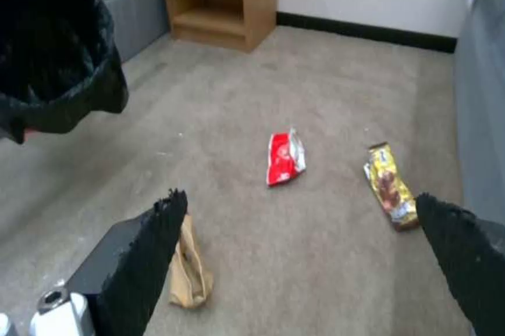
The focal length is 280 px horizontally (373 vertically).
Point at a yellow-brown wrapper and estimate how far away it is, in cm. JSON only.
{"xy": [390, 186], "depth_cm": 69.1}
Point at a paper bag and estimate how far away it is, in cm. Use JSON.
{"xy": [188, 271], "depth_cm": 51.1}
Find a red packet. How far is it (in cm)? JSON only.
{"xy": [285, 157], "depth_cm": 73.4}
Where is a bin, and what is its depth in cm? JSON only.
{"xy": [52, 62], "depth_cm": 54.4}
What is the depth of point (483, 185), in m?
0.493
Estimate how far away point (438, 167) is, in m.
0.768
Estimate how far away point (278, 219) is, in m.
0.650
